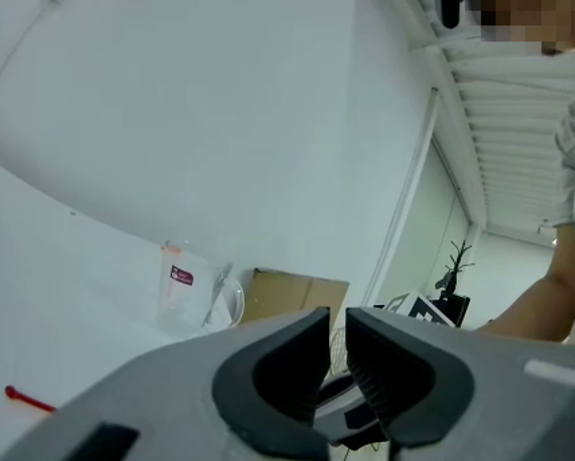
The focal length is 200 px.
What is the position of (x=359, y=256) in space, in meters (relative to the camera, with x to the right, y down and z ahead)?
(0.419, 0.159, 1.151)

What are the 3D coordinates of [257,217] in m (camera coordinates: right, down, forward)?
(-0.114, -0.050, 0.776)

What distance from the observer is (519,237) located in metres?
2.654

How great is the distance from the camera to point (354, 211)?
1037mm

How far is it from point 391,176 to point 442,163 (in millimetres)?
1403

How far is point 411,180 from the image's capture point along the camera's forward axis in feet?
4.031

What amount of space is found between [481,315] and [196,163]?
5398mm

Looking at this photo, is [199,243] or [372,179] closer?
[199,243]

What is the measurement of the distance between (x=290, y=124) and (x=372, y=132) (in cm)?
51.8

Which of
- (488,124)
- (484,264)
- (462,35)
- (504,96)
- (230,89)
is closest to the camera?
(230,89)

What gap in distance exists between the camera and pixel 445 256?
8.458 feet

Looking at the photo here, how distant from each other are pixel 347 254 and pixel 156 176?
3.071ft

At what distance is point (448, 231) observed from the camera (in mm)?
2431

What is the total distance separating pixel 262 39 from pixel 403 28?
44.57 inches

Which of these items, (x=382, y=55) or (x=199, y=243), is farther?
(x=382, y=55)

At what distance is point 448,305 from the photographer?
201.1cm

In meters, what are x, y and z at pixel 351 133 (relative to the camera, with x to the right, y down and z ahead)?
(0.298, -0.476, 0.887)

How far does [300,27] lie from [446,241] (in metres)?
3.190

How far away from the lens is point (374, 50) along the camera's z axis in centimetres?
79.8

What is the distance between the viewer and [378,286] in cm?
129.0

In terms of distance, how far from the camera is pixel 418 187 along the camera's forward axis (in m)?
1.613

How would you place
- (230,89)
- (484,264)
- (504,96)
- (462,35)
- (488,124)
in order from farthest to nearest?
1. (484,264)
2. (488,124)
3. (504,96)
4. (462,35)
5. (230,89)
